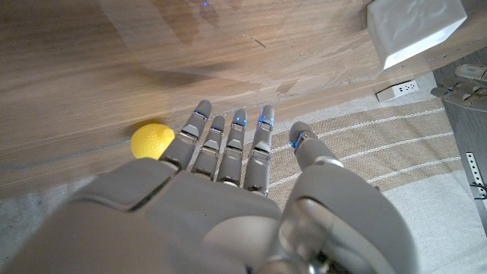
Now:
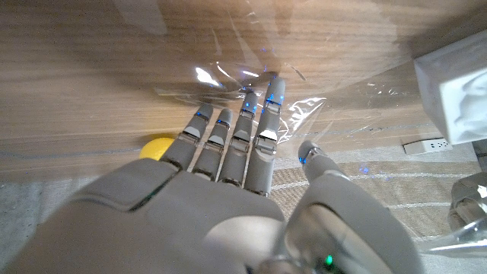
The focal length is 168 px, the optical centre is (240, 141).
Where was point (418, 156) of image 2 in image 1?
[390, 101]
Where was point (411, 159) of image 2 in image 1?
[383, 105]
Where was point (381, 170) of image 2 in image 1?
[358, 120]
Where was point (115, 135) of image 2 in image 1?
[102, 130]
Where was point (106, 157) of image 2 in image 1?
[97, 153]
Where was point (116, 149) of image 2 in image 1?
[105, 144]
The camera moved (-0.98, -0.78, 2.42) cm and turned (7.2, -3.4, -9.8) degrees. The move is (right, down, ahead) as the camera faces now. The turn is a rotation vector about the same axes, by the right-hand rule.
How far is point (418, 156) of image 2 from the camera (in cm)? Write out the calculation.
Match in image 1: (390, 101)
Lens distortion: small
Corrected for the turn = (390, 101) rotated by (-7.2, 3.4, 9.8) degrees = (410, 149)
Shift in x = 410 - 418 = -8 px, too small to triangulate
Depth by eye ~ 64.9 cm
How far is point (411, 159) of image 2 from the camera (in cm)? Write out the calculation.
Match in image 1: (383, 105)
Lens distortion: small
Corrected for the turn = (383, 105) rotated by (-7.2, 3.4, 9.8) degrees = (402, 152)
Shift in x = 402 - 411 = -9 px, too small to triangulate
Depth by eye ~ 65.0 cm
